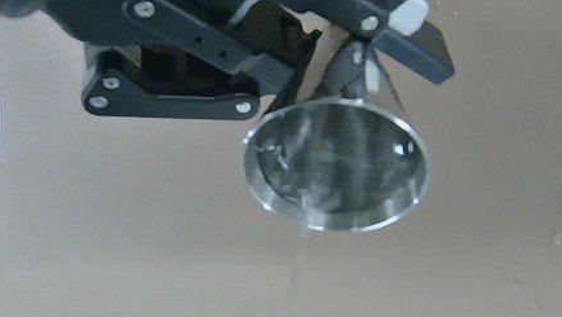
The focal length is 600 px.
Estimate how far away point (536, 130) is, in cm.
37.6
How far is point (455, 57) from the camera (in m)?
0.356
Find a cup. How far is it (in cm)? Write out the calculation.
Pixel: (335, 166)
Edge pixels: (279, 97), (417, 203)
Span in the image = sqrt((417 - 279)^2 + (203 - 97)^2) = 174 px
Actual span ≈ 4.4 cm
Distance = focal length * actual span / span in the image = 600 * 4.4 / 174 = 15.2 cm
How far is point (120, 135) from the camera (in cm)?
46.7
